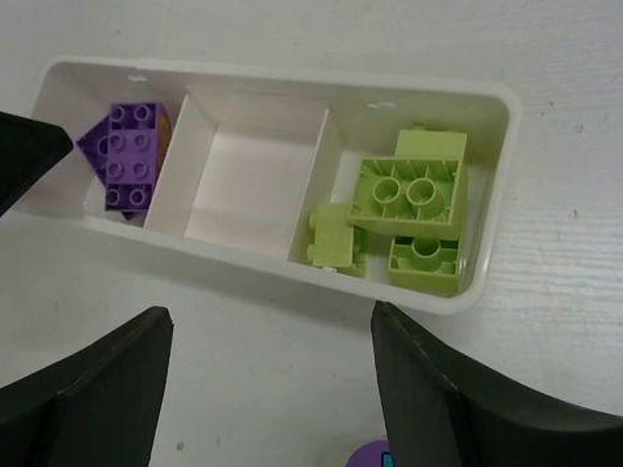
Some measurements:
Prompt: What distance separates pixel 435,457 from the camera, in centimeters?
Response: 8.5 centimeters

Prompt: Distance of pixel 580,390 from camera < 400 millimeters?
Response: yes

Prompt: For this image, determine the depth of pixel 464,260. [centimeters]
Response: 23.3 centimeters

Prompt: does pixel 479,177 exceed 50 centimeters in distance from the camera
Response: no

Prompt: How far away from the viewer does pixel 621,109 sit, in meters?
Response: 0.258 meters

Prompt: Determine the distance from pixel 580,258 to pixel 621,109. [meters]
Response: 0.077 meters

